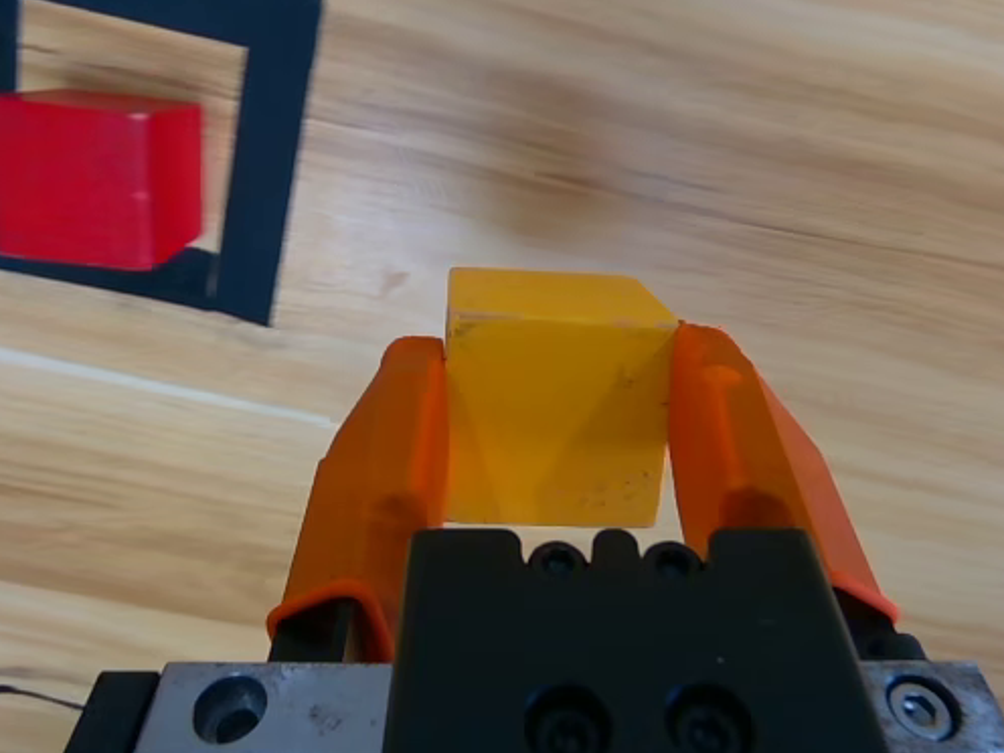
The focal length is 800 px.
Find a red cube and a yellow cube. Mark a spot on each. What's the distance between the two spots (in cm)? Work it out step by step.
Red cube: pixel (90, 175), depth ~ 19.5 cm
Yellow cube: pixel (557, 355), depth ~ 13.8 cm
Offset across the image ~ 12.1 cm
Depth offset = 19.5 - 13.8 = 5.7 cm
Straight-line distance = sqrt(offset across the image**2 + depth offset**2) = sqrt(12.1**2 + 5.7**2) = 13.4 cm
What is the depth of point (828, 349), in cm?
25.9
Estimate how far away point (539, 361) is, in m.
0.14
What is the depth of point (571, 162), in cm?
23.7
